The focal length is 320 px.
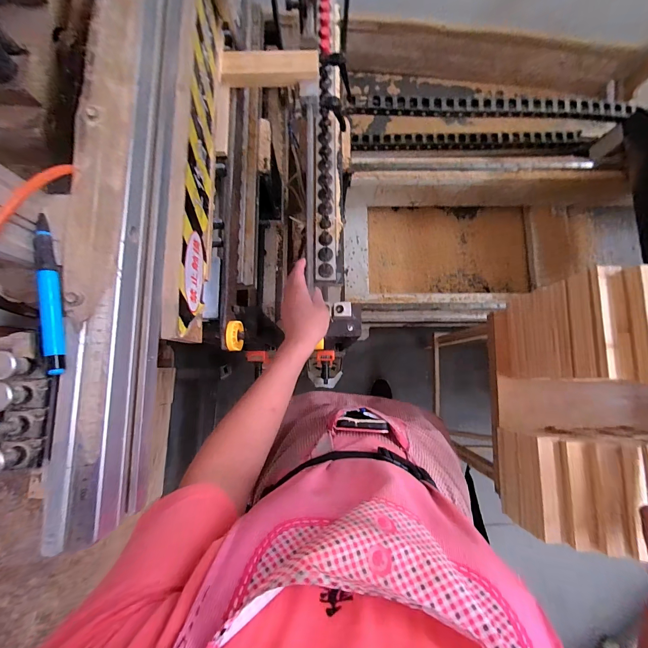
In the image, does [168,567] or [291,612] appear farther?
[168,567]

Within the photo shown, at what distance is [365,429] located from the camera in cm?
49.0

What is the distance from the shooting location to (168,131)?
0.35 metres

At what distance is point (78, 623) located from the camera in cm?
18.1

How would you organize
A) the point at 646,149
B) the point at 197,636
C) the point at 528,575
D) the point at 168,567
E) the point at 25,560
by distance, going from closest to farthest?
the point at 197,636, the point at 168,567, the point at 25,560, the point at 646,149, the point at 528,575

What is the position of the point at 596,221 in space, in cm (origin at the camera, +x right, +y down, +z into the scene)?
(122.1, -45.8, 143.2)

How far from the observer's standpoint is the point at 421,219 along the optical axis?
4.927 ft

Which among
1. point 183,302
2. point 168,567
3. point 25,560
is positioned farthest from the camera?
point 25,560

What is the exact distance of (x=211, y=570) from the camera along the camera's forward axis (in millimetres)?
222

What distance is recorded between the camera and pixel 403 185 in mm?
1267

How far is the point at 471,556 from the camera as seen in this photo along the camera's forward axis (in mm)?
261

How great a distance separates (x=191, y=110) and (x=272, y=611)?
0.52m

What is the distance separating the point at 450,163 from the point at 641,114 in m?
0.62

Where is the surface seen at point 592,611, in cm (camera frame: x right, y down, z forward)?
(96.8, 103.6, 115.3)

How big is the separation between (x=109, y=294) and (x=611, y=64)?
206.3cm

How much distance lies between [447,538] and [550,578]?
4.919 feet

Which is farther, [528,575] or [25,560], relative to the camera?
[528,575]

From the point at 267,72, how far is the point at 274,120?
585 millimetres

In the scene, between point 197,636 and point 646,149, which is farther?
point 646,149

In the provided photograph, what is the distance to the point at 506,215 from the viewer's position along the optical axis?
144.7cm

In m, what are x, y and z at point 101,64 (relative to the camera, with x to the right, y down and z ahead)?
(-0.194, -0.226, 0.279)

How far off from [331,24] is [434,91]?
3.678 feet

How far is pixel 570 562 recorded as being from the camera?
1.24m
